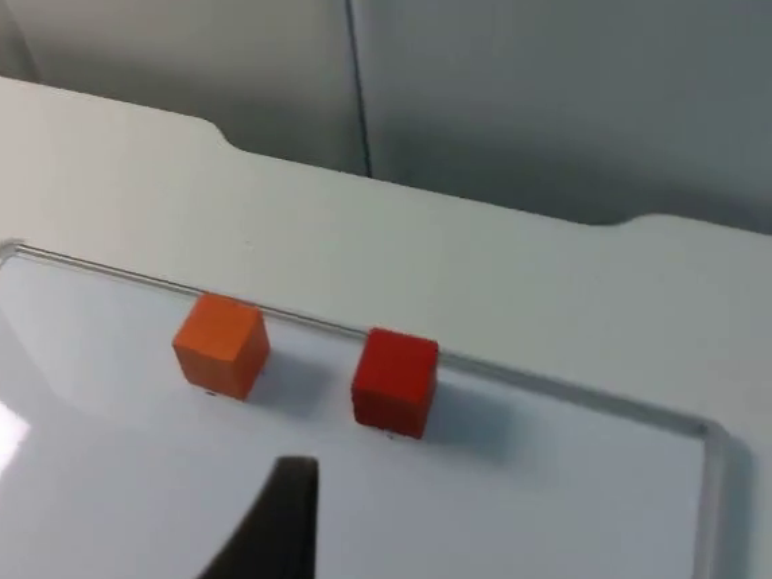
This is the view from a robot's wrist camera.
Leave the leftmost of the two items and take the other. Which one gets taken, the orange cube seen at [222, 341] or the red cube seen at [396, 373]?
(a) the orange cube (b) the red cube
b

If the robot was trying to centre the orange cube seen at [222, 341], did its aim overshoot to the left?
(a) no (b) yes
a

